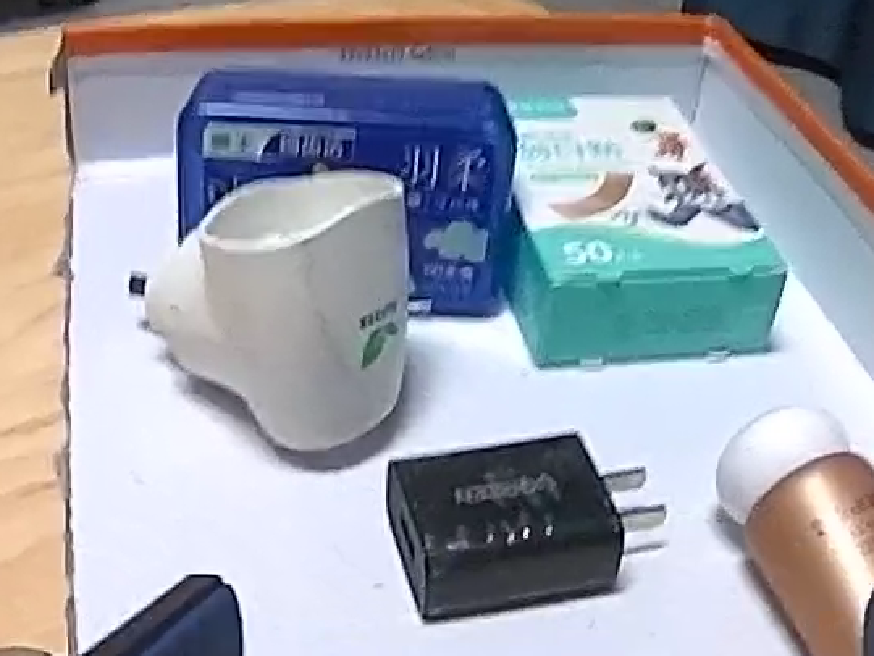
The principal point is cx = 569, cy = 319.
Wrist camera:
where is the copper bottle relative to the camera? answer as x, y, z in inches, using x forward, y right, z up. [9.5, 2.2, -1.6]
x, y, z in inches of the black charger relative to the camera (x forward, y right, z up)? [9.6, -0.4, -1.6]
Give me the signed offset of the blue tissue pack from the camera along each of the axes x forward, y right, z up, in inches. [11.8, -0.9, 1.4]
